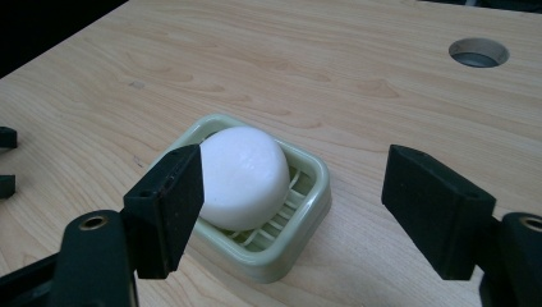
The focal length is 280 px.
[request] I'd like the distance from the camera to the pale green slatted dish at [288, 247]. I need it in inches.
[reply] 6.3 inches
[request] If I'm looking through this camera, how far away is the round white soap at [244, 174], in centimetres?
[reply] 16.5 centimetres
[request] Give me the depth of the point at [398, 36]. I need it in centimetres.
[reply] 30.5 centimetres
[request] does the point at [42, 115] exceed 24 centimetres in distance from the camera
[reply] yes
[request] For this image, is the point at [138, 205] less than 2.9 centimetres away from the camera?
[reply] no
